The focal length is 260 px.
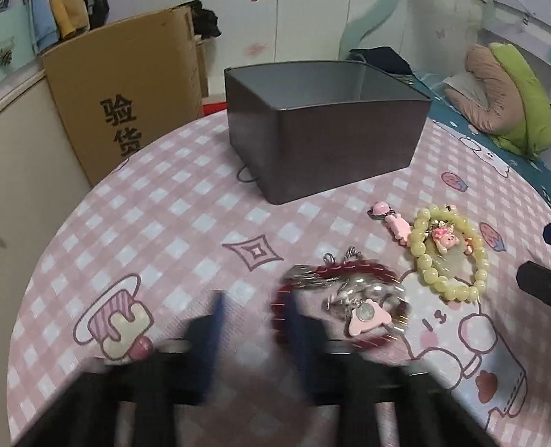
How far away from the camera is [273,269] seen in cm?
14.3

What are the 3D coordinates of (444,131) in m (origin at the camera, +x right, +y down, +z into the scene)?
(0.226, -0.123, 0.280)

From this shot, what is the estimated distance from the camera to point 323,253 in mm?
151

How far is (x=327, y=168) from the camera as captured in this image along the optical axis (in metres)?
0.17

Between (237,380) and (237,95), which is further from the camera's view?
(237,95)

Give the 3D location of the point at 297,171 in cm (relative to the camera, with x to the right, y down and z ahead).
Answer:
(1.4, -3.2, 16.0)

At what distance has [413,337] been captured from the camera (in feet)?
0.38

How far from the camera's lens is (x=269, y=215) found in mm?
169

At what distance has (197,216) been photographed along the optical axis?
166 millimetres

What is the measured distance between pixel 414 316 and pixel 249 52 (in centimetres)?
148.4

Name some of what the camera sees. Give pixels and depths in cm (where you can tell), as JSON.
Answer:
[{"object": "pink checked tablecloth", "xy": [173, 220], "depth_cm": 16.3}, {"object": "pale yellow-green bead bracelet", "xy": [417, 245]}, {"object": "dark open-topped box", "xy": [325, 148], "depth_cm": 15.5}, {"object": "pink bear charm", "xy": [444, 239], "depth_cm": 14.2}, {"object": "red cord bracelet", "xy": [363, 267]}]

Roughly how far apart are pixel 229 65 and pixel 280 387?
150.9cm

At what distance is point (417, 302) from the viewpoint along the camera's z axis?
0.13 m

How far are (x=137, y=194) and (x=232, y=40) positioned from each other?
1.36m

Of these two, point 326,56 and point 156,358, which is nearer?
point 156,358

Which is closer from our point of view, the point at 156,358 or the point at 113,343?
the point at 156,358

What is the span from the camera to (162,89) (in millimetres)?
635

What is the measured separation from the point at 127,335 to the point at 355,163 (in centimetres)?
17.9
